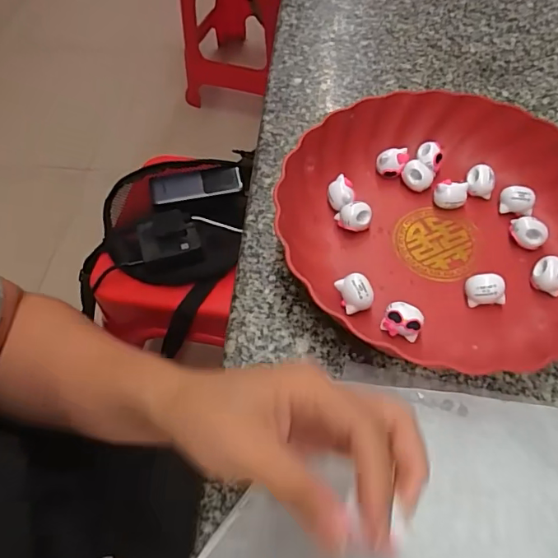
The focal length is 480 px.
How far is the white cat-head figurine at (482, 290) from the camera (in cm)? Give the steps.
Endpoints: (464, 290), (505, 290)
Real span ≈ 2.9 cm
Span in the image = 505 − 464 = 41 px
Distance = focal length × real span ÷ span in the image = 480 × 2.9 ÷ 41 = 34.0 cm
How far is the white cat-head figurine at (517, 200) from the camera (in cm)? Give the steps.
Endpoints: (499, 200), (535, 200)
Real span ≈ 2.9 cm
Span in the image = 535 − 499 = 36 px
Distance = focal length × real span ÷ span in the image = 480 × 2.9 ÷ 36 = 38.7 cm
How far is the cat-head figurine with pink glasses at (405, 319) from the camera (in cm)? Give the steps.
Endpoints: (384, 313), (421, 328)
Real span ≈ 2.7 cm
Span in the image = √((421 − 384)² + (328 − 313)²) = 40 px
Distance = focal length × real span ÷ span in the image = 480 × 2.7 ÷ 40 = 32.4 cm
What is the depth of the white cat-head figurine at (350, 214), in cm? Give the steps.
Endpoints: (334, 217), (372, 217)
Real span ≈ 3.0 cm
Span in the image = 372 − 334 = 38 px
Distance = focal length × real span ÷ span in the image = 480 × 3.0 ÷ 38 = 37.9 cm
